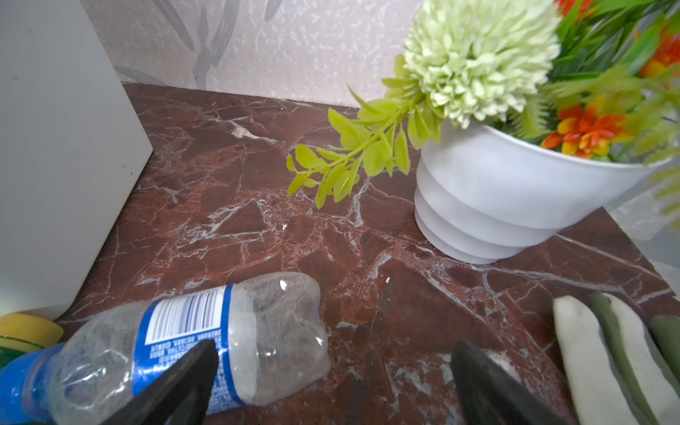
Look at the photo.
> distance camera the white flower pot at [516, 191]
0.132 meters
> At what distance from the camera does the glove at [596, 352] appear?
0.152 meters
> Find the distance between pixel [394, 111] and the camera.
0.119 meters
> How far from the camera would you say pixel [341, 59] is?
0.376 meters
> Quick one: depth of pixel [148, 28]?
0.376 meters
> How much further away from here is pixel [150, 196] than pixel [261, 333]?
0.123 meters
